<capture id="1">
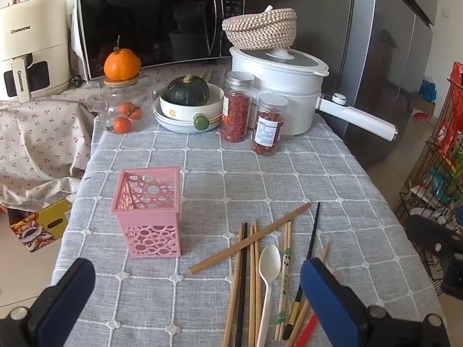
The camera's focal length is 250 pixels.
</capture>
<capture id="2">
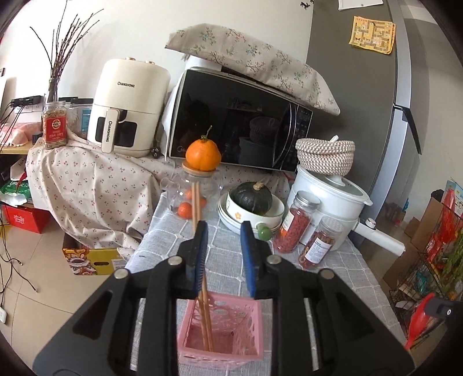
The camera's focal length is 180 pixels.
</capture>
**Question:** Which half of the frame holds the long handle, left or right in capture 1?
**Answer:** right

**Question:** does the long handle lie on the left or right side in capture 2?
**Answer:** left

